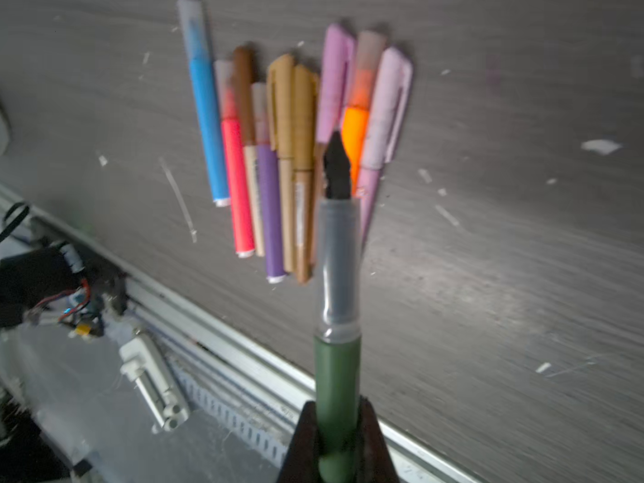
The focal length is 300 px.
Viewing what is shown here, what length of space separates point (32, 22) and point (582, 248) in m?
0.51

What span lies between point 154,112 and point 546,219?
12.00 inches

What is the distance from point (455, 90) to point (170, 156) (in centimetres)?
23.9

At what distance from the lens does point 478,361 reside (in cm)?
18.6

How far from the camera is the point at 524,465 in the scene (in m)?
0.19

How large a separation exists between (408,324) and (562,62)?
6.15 inches

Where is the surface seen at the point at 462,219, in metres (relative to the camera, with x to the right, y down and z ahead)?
(0.081, -0.012, 0.170)

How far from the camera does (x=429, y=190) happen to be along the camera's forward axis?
17.5cm

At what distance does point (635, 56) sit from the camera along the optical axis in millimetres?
119

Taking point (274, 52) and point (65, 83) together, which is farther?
point (65, 83)

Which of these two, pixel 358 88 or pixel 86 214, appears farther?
pixel 86 214

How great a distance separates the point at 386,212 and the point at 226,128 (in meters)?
0.13

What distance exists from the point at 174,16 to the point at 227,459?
1.378ft

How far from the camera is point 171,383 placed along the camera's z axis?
14.54 inches

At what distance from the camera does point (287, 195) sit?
0.21 metres

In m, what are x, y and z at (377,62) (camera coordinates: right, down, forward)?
(0.030, -0.090, 0.163)

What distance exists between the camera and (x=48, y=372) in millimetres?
623

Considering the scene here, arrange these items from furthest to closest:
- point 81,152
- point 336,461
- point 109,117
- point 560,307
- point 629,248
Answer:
point 81,152 → point 109,117 → point 560,307 → point 629,248 → point 336,461

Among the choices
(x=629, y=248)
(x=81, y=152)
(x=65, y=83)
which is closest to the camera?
(x=629, y=248)

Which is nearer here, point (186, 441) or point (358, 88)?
point (358, 88)

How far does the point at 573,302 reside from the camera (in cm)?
15.2

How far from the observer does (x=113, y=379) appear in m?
0.47

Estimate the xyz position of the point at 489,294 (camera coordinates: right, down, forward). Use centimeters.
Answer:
(9.8, 2.9, 17.3)
